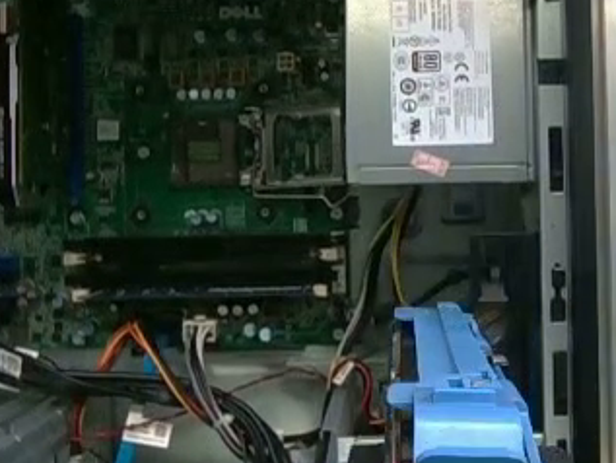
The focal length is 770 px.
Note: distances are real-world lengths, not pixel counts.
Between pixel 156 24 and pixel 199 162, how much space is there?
0.288 ft

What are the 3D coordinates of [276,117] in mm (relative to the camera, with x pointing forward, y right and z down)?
(463, -18, -68)

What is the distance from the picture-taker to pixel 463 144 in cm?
31.8

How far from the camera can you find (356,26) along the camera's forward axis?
1.054 feet

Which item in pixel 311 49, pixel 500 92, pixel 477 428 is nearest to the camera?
pixel 477 428

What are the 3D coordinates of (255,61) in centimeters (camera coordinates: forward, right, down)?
(46.7, -3.1, -10.3)

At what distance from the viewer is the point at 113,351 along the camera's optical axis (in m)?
0.44

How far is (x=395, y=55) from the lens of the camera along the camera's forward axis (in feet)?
1.05

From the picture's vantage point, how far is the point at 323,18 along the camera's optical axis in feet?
1.51

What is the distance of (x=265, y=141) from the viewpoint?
46.5cm

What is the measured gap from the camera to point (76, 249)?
468mm

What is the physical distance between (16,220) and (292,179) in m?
0.17

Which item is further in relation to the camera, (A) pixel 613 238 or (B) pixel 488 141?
(A) pixel 613 238

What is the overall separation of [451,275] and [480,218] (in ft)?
0.13

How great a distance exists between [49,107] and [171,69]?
75mm

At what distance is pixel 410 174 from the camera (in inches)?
12.63

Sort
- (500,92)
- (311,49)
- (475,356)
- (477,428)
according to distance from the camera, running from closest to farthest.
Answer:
(477,428) → (475,356) → (500,92) → (311,49)

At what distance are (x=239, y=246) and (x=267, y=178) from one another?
0.04 m

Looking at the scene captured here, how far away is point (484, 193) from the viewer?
46.4 cm

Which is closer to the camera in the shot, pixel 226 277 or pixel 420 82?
pixel 420 82

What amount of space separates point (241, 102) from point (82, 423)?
0.20 m

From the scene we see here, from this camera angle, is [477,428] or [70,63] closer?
[477,428]

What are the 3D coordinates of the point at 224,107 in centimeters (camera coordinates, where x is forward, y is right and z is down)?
(47.0, -4.9, -7.5)
